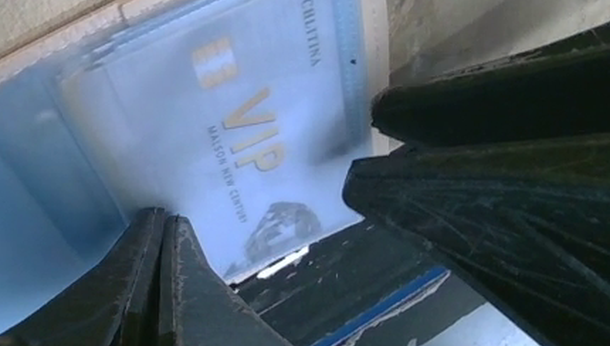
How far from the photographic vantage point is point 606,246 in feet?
0.420

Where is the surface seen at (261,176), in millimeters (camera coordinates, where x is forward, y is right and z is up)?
(154, -11, -1)

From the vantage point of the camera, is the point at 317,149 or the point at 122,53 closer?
the point at 122,53

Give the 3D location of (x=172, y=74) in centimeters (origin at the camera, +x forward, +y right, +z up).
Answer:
(12.1, -2.7, 2.0)

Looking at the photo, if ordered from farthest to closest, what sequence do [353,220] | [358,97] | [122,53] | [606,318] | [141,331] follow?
[353,220], [358,97], [606,318], [122,53], [141,331]

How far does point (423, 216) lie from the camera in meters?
0.145

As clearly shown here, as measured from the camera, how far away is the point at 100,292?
9.0 cm

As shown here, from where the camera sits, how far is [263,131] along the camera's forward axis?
0.475ft

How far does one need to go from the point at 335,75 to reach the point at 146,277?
0.235 feet

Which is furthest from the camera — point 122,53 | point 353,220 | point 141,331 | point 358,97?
point 353,220

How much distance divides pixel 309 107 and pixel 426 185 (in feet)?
0.109

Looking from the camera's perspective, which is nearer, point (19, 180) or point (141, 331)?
point (141, 331)

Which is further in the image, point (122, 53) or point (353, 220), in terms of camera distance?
point (353, 220)

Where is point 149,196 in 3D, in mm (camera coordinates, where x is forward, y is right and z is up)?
(138, -36, -5)

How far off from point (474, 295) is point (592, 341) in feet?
0.494

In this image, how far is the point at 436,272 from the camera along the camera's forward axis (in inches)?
9.91

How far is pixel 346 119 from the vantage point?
0.160m

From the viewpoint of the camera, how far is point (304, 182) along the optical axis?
0.165 m

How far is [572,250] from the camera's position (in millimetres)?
132

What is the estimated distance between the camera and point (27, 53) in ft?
0.333

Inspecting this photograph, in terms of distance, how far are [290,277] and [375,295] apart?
0.050 metres

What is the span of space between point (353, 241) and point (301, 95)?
78mm

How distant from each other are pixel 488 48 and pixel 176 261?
0.410 ft
